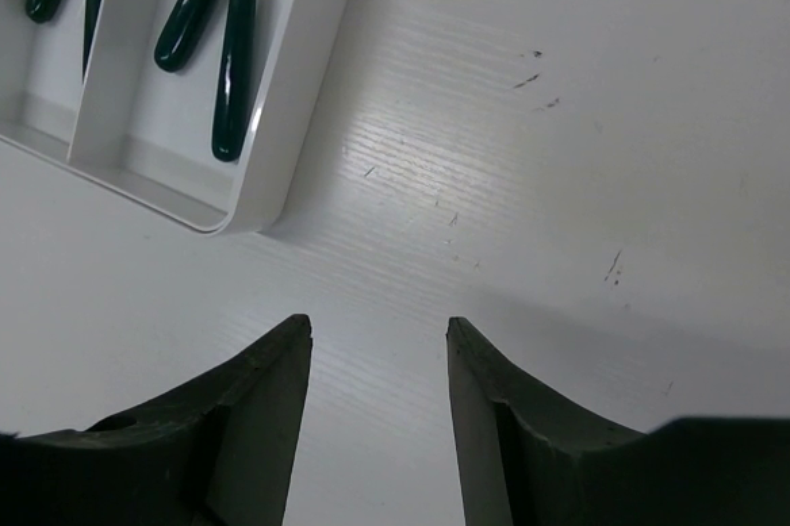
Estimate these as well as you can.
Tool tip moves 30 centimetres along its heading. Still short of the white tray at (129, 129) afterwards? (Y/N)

N

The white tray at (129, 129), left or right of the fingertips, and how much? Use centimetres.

Maybe 14.4 centimetres to the left.

